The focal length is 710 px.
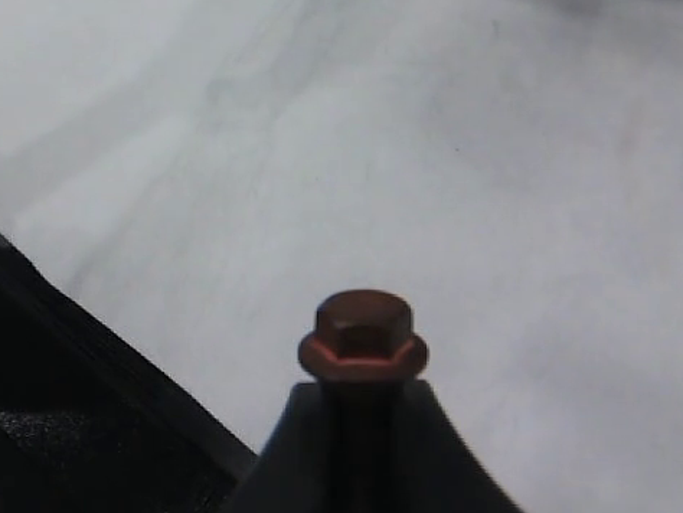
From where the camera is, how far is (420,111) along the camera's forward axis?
0.393 meters

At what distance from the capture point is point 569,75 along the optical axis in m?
0.368

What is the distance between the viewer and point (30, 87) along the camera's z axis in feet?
1.666

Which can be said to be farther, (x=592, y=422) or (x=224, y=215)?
(x=224, y=215)

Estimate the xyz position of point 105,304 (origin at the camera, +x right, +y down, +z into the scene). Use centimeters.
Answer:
(-14.1, 2.9, 43.1)

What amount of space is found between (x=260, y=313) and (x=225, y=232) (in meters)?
0.056

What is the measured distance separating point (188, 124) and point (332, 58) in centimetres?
10.2

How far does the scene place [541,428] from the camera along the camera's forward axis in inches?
12.87

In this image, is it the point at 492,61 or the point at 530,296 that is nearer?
the point at 530,296

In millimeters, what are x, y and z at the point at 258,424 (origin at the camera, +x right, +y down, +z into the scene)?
(-43, 87, 376)

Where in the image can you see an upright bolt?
[363,339]

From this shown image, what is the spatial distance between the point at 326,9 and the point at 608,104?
0.183 metres

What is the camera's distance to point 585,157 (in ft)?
1.159

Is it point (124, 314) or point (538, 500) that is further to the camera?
point (124, 314)

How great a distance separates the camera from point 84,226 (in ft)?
1.489

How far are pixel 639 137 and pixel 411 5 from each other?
0.511 ft

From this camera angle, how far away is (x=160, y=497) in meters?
0.378

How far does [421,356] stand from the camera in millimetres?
101
